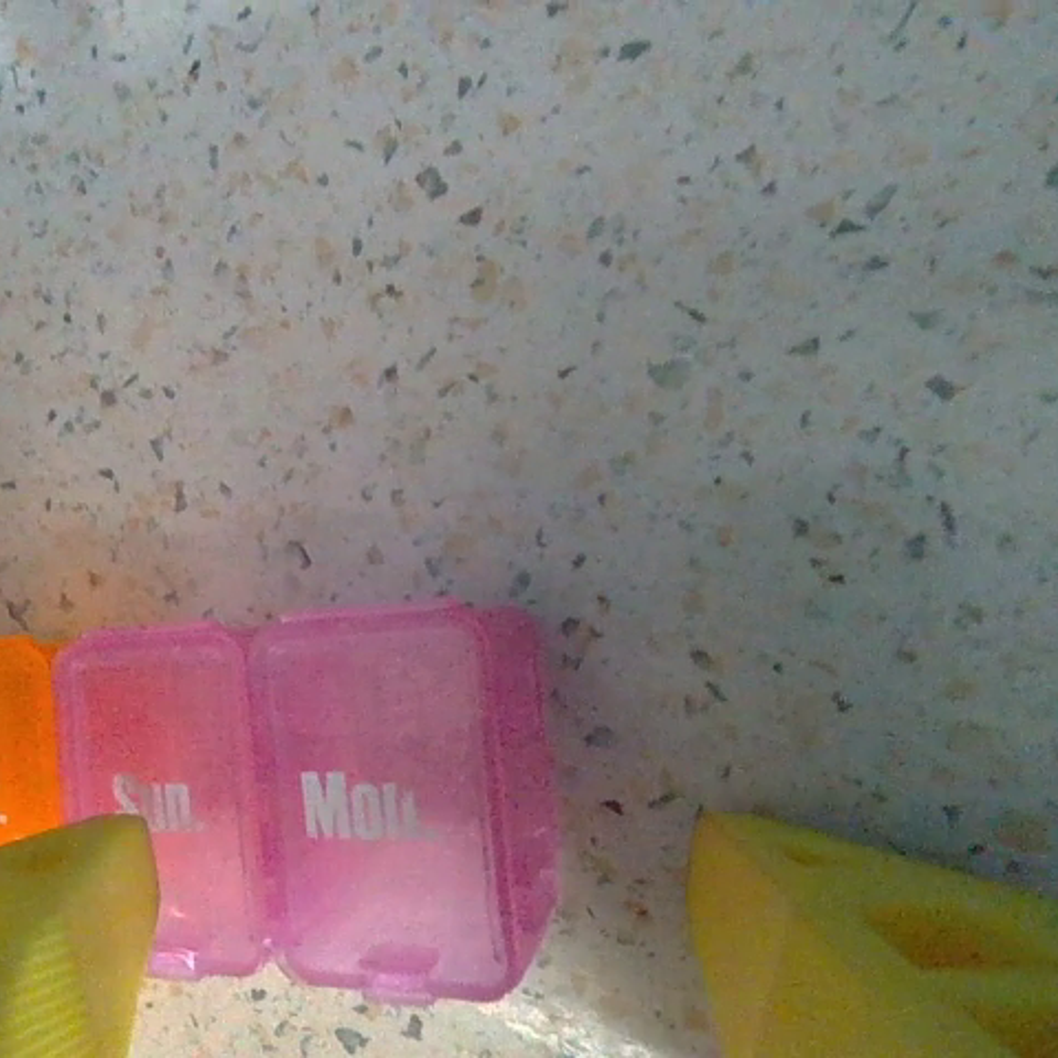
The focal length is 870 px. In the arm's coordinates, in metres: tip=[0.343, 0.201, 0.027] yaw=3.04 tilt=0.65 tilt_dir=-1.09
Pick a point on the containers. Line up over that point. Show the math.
Containers: pixel (360, 805)
Where the gripper would land: (419, 858)
Error right in the picture ≈ -0.006 m
Error up in the picture ≈ 0.005 m
Picture right, in the arm's axes = (cos(yaw), sin(yaw)) = (cos(3.04), sin(3.04)) = (-0.995, 0.101)
Picture up, in the arm's axes = (-sin(yaw), cos(yaw)) = (-0.101, -0.995)
Move = error right × picture right + error up × picture up = -0.006 × (-0.995, 0.101) + 0.005 × (-0.101, -0.995) = (0.005, -0.006) m
Target = tip + move = (0.343, 0.201) + (0.005, -0.006) = (0.348, 0.195) m
Length of the move = √(0.005² + (-0.006)²) = 0.008 m
Lined up to begin with (within 0.02 m)? 0.008 < 0.02, so yes
